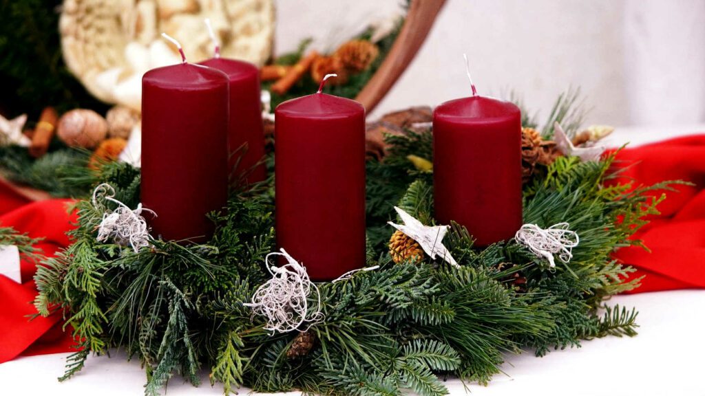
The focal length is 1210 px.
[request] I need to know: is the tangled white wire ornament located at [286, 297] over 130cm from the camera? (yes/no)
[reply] no
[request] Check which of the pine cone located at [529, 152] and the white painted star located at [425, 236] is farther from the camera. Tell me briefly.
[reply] The pine cone lies farther out.
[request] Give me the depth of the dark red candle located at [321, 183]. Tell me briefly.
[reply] Looks like 90.6cm.
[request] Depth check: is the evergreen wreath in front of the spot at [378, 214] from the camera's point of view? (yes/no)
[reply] yes
